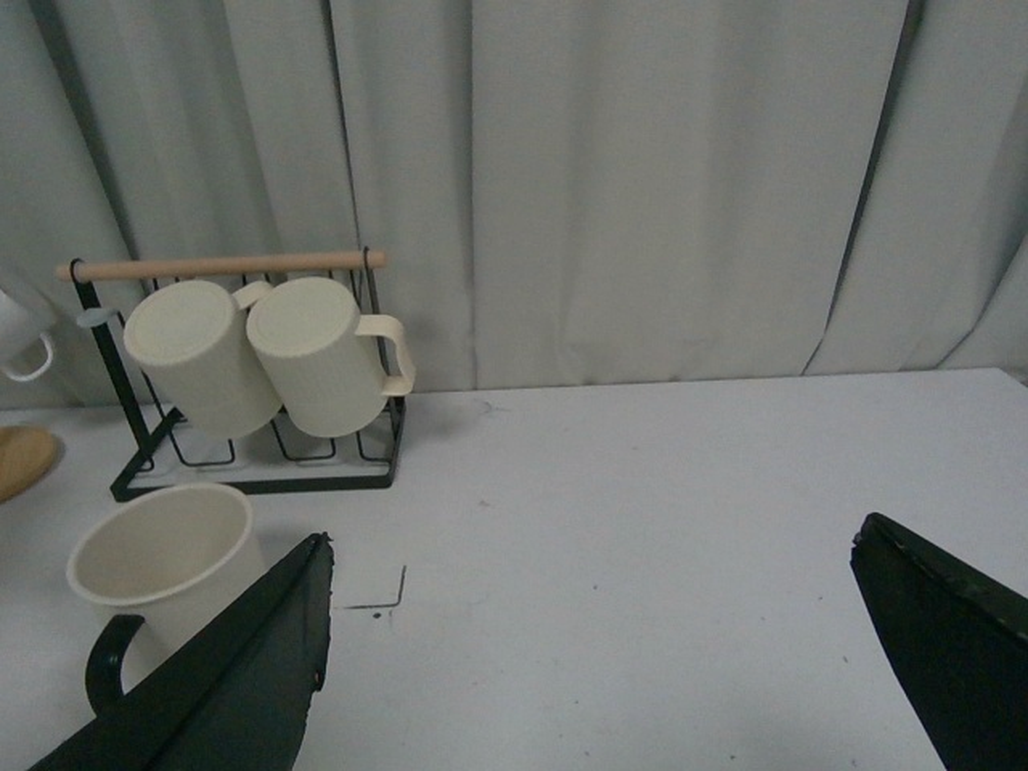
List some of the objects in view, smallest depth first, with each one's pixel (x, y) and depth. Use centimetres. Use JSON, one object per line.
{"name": "white cup", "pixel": [175, 558], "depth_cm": 40.0}
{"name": "white cup", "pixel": [309, 336], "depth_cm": 42.0}
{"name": "white cup", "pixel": [188, 338], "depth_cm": 42.1}
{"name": "white cup", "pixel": [20, 328], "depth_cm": 48.9}
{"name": "gray curtain", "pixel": [566, 191], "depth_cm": 51.7}
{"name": "black metal mug rack", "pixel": [347, 463], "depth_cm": 53.5}
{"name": "round wooden coaster", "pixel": [26, 452], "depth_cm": 55.6}

